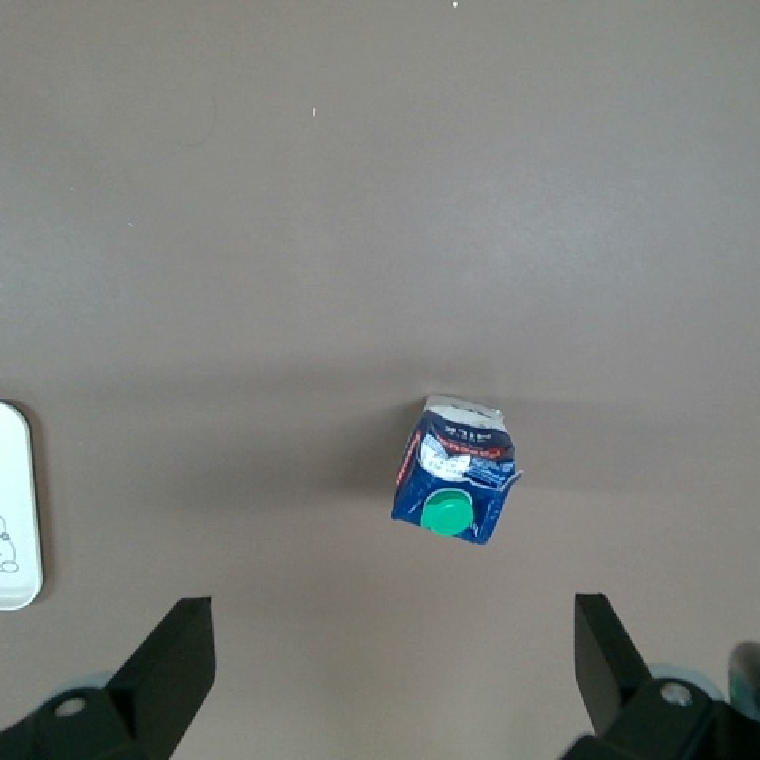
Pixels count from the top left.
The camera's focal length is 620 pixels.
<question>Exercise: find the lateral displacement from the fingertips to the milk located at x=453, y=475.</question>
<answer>Probably 2.5cm right.</answer>
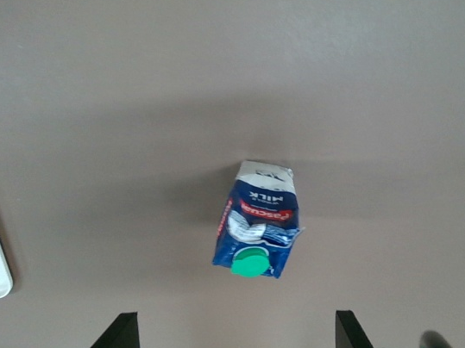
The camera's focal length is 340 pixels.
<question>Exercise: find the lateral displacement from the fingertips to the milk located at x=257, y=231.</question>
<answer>Probably 1.1cm right.</answer>
